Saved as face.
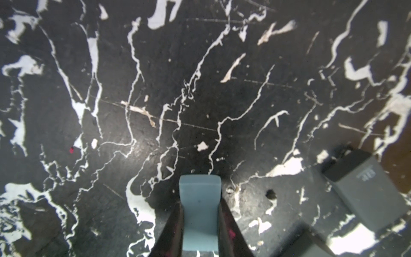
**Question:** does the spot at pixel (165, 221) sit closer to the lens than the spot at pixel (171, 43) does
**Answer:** Nope

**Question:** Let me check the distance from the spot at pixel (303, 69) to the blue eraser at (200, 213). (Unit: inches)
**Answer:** 3.6

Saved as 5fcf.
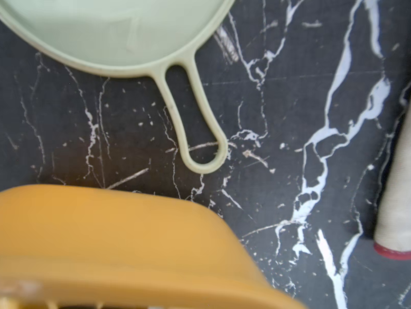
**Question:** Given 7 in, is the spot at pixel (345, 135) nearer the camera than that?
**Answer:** Yep

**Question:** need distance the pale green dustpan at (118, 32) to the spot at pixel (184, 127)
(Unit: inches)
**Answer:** 1.9

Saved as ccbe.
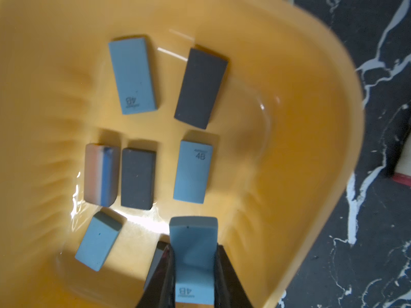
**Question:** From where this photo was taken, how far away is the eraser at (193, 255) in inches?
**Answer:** 3.2

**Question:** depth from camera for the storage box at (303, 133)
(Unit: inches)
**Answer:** 4.0

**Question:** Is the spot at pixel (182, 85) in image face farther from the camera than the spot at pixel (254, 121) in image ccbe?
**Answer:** Nope

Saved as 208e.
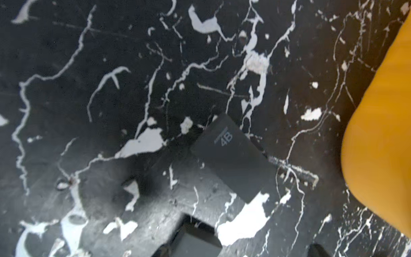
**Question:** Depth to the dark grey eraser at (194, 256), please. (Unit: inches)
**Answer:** 4.9

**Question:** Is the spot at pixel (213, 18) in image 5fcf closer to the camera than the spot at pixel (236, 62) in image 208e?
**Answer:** Yep

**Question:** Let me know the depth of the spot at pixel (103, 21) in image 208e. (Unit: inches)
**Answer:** 4.2

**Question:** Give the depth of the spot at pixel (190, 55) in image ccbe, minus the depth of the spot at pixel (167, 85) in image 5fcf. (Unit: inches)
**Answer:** 1.1

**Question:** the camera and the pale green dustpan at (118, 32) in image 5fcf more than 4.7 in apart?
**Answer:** Nope

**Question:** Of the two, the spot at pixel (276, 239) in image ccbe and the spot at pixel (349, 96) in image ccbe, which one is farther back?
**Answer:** spot at pixel (276, 239) in image ccbe

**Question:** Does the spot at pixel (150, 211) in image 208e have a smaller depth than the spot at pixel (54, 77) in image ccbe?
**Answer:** Nope

